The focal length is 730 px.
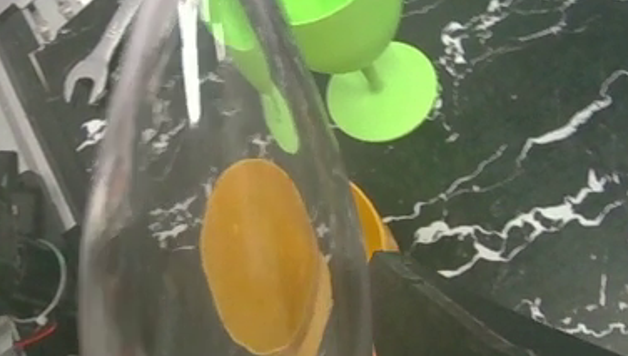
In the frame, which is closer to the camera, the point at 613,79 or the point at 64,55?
the point at 613,79

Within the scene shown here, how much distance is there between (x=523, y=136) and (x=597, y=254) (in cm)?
8.2

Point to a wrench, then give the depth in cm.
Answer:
(91, 66), 59.7 cm

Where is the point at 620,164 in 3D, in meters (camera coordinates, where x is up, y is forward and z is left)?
(0.008, 0.455, -0.171)

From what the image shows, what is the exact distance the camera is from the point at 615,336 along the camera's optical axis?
16.79 inches

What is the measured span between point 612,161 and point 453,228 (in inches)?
3.76

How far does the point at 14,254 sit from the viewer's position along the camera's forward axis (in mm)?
441

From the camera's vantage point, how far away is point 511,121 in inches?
18.99

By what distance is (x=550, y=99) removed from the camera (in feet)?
1.57

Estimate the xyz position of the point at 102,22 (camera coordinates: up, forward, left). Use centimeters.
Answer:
(13.7, 61.6, 18.6)

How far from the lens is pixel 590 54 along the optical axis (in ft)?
1.58

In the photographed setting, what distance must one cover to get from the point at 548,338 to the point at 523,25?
428 mm

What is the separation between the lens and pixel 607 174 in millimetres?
456

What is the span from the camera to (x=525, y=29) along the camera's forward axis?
0.50 m

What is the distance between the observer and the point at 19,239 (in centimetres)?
45.5

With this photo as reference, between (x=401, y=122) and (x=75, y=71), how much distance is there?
28.4cm
